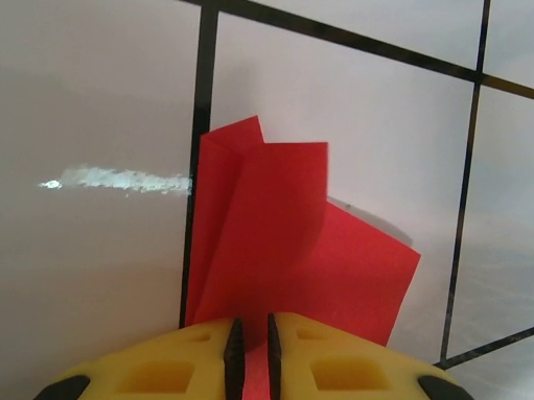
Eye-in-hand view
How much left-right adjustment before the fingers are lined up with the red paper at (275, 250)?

0.5 cm right

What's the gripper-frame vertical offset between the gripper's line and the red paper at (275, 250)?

1.5 cm up

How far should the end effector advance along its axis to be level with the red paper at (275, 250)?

0.9 cm

